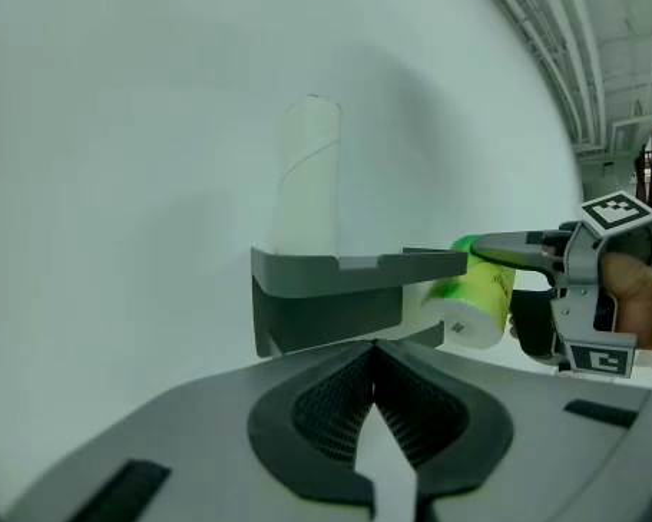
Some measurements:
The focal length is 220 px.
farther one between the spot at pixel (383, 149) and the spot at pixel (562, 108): The spot at pixel (562, 108).
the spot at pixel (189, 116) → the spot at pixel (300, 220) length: 14 centimetres.
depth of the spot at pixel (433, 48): 24 centimetres.
